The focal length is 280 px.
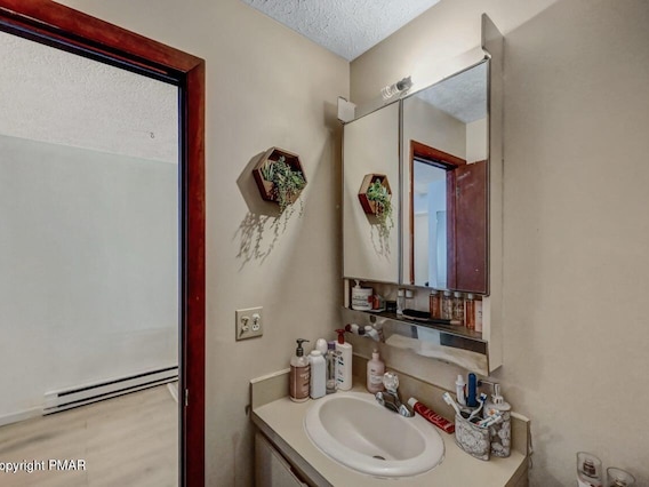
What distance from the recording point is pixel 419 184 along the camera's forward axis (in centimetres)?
106

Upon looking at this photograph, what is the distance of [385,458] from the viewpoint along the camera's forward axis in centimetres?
100

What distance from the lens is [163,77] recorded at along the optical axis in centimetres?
89

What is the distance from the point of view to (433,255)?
1020mm

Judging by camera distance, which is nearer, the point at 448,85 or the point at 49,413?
the point at 448,85

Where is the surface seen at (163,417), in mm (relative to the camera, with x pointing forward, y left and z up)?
(1954, 1160, -1253)

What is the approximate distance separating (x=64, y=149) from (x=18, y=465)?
2.17 metres

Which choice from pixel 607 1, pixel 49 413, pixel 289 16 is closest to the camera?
pixel 607 1

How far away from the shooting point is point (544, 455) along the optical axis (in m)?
0.82

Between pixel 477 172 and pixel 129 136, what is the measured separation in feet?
7.22

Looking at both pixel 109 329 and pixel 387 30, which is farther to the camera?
pixel 109 329

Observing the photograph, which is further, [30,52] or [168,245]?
[168,245]

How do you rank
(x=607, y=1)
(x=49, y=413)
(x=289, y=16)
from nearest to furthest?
(x=607, y=1) < (x=289, y=16) < (x=49, y=413)

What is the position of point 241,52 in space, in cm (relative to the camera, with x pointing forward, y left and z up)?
(102, 31, 71)

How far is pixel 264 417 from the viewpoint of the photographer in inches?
39.0

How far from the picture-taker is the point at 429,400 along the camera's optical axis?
105cm

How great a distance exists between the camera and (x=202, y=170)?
909mm

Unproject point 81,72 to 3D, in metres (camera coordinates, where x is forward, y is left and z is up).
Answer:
(1.26, 1.15, 0.80)

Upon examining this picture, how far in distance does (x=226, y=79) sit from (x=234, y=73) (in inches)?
1.7

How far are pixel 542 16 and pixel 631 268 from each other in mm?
720

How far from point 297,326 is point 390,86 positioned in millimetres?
1049

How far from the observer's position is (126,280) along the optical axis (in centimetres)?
243

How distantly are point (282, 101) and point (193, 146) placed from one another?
0.44 m
